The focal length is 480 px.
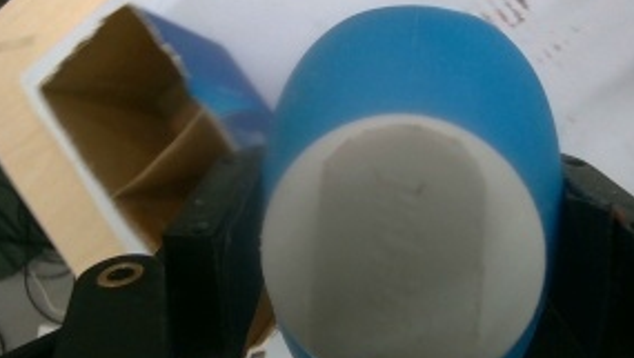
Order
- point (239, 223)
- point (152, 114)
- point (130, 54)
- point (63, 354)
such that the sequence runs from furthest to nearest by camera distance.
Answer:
point (152, 114)
point (130, 54)
point (239, 223)
point (63, 354)

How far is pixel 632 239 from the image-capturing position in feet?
0.217

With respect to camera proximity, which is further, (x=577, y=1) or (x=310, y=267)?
(x=577, y=1)

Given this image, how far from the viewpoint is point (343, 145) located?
6.5 cm

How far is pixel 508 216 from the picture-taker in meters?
0.062

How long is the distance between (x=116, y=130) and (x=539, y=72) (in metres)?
0.385

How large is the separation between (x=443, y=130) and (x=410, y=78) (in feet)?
0.037

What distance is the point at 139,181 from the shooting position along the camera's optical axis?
0.365m

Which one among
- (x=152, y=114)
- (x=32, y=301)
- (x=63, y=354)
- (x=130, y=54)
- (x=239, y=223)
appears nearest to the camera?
(x=63, y=354)

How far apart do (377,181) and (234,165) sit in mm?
40

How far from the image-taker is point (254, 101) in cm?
46.3

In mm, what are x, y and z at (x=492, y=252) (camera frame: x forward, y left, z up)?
(63, -23, -10)

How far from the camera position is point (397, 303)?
0.066 m

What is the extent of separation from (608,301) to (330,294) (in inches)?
1.68

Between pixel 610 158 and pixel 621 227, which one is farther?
pixel 610 158

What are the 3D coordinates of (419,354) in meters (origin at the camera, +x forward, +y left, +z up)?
(0.067, -0.014, -0.024)

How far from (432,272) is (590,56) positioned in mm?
449

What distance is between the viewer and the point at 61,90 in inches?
15.24

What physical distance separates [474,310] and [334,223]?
0.022 m

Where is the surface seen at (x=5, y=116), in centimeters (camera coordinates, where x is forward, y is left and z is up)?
(58.9, 36.7, 7.5)

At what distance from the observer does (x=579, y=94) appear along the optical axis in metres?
0.429

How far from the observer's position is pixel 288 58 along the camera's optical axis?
48.8cm
